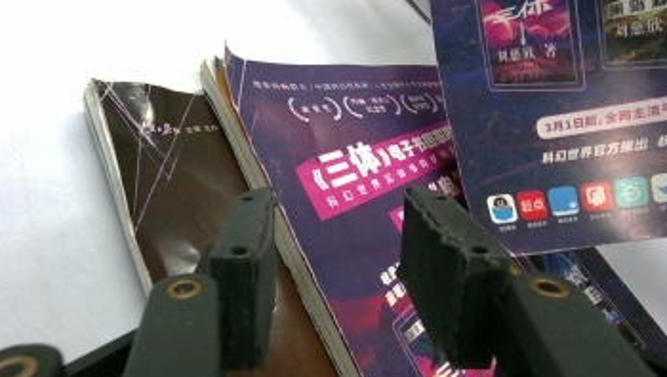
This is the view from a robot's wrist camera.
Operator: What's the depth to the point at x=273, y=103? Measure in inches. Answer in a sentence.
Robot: The distance from the camera to the point at x=273, y=103 is 6.9 in.
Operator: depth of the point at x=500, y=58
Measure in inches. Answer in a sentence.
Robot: Along the camera's viewing axis, the point at x=500, y=58 is 8.2 in out.
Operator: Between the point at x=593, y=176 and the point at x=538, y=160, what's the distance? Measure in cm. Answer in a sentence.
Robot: distance from the point at x=593, y=176 to the point at x=538, y=160 is roughly 2.4 cm
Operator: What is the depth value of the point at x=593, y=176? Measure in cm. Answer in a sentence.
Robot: Relative to the camera, the point at x=593, y=176 sits at a depth of 19.7 cm.
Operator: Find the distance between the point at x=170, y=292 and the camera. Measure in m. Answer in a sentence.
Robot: Measured from the camera, the point at x=170, y=292 is 0.066 m away.
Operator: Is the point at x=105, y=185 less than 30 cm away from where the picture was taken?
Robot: yes
